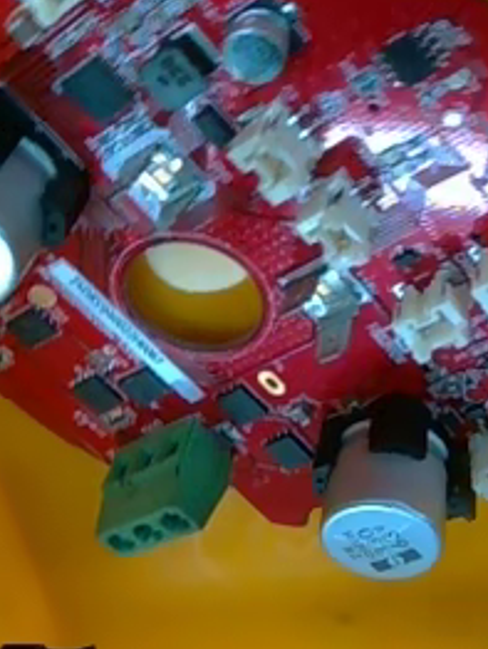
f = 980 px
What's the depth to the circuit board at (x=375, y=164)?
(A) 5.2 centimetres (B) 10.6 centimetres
B
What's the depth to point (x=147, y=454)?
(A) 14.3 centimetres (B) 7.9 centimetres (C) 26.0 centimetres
A
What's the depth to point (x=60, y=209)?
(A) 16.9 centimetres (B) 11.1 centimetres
B
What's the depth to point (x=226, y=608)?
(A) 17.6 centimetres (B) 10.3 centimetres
A
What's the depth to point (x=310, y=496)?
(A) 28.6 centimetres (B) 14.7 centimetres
B
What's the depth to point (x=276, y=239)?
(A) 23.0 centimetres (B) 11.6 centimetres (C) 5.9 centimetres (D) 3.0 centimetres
B
